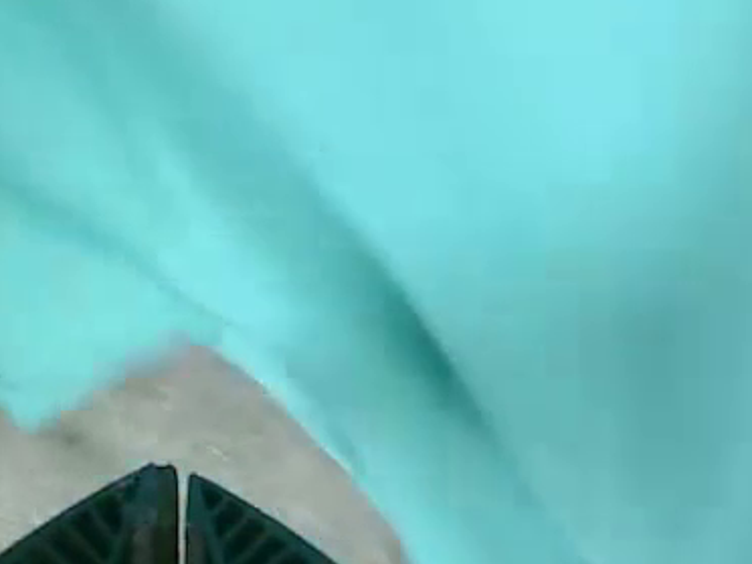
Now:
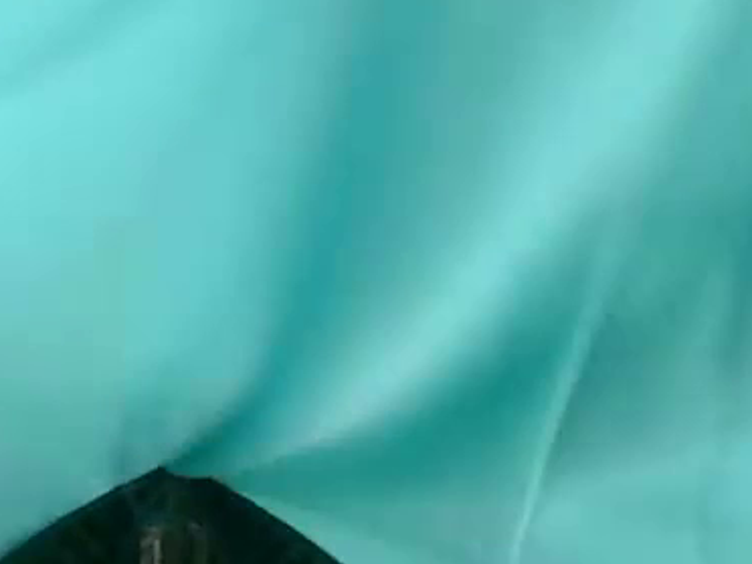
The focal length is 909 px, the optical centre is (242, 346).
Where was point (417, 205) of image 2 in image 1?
out of view
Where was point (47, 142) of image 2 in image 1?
out of view
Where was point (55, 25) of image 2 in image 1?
out of view
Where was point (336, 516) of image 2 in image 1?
out of view
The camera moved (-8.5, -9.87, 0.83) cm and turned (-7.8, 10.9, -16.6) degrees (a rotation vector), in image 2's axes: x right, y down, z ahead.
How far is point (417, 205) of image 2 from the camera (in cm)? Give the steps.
Same point in image 1: out of view, so can't triangulate
Estimated depth ≈ 8.8 cm
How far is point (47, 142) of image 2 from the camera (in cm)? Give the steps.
Same point in image 1: out of view, so can't triangulate
Estimated depth ≈ 8.7 cm
